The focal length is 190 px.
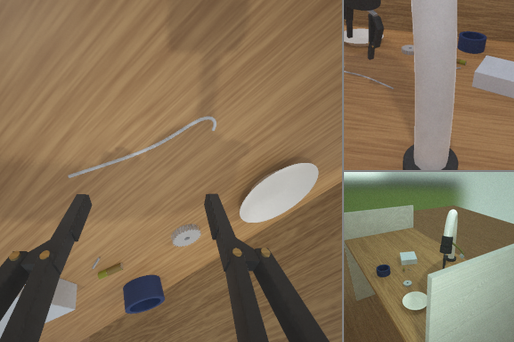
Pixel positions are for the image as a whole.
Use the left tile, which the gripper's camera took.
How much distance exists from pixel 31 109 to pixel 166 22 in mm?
137

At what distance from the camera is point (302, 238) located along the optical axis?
67.6 cm

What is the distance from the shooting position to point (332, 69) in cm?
23.0

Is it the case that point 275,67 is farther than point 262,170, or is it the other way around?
point 262,170

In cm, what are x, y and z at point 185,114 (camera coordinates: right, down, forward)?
(1.6, -6.3, 20.9)

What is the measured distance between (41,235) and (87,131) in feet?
0.602

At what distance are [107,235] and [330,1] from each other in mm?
393

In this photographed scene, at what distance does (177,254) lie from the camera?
0.432 meters

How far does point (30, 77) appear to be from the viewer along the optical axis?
5.79 inches

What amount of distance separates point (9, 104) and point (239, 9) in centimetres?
21.2

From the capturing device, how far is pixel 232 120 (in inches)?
9.23

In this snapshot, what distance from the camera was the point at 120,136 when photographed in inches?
7.98

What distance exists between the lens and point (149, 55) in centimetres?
16.3

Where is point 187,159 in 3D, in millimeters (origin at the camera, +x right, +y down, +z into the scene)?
(22, -16, 253)

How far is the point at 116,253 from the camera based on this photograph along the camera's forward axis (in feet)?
1.154
